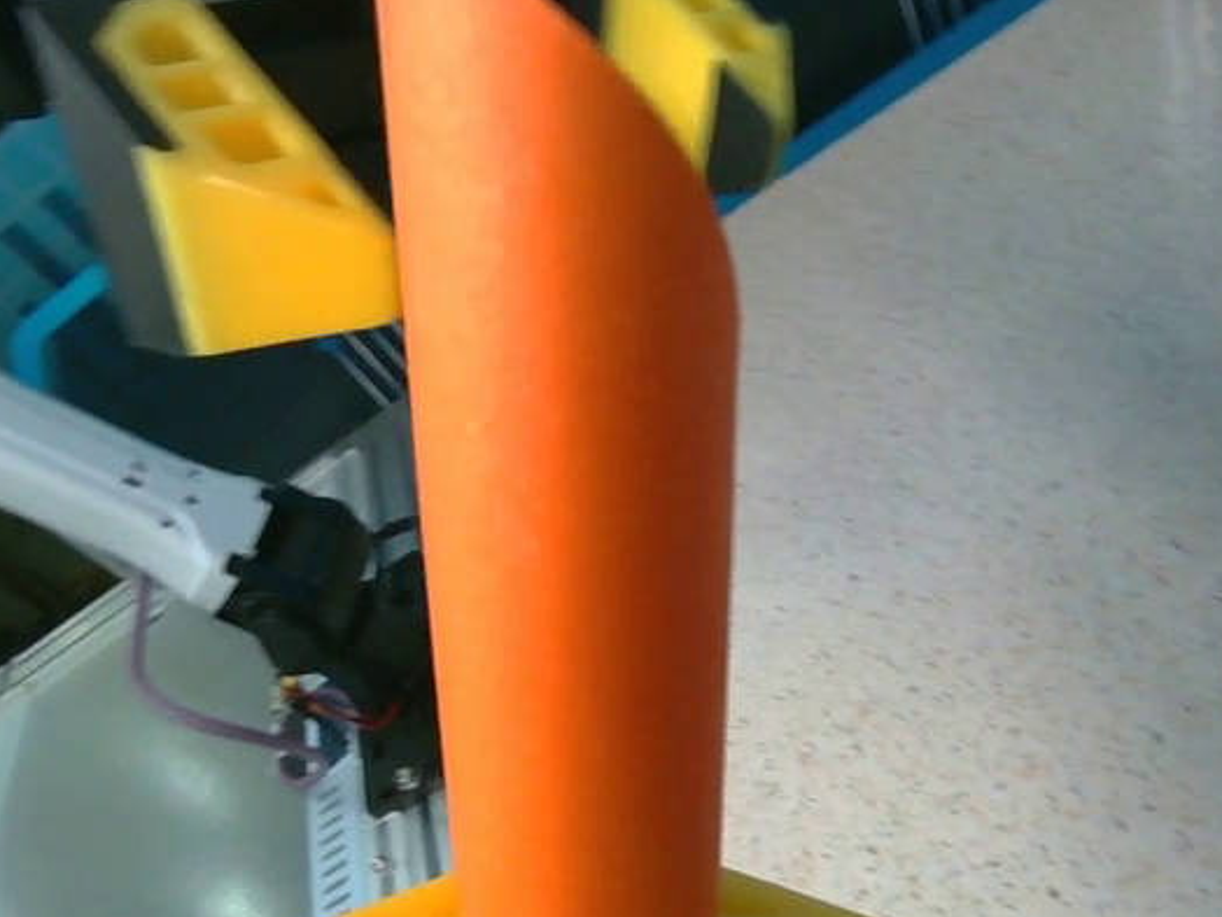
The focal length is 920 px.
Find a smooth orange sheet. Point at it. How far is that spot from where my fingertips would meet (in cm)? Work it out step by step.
Where the fingertips would meet: pixel (595, 901), depth: about 9.3 cm
Smooth orange sheet: pixel (570, 306), depth: about 3.9 cm
Ahead = object depth - fingertip depth = 3.9 - 9.3 = -5.4 cm
Right of the fingertips: about -0.2 cm
Down from the fingertips: about -4.5 cm
Distance = sqrt(ahead^2 + right^2 + down^2) = sqrt((-5.4)^2 + (-0.2)^2 + (-4.5)^2) = 7.0 cm
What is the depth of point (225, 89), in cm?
14.5
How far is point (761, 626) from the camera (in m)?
0.482
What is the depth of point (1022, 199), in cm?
56.8
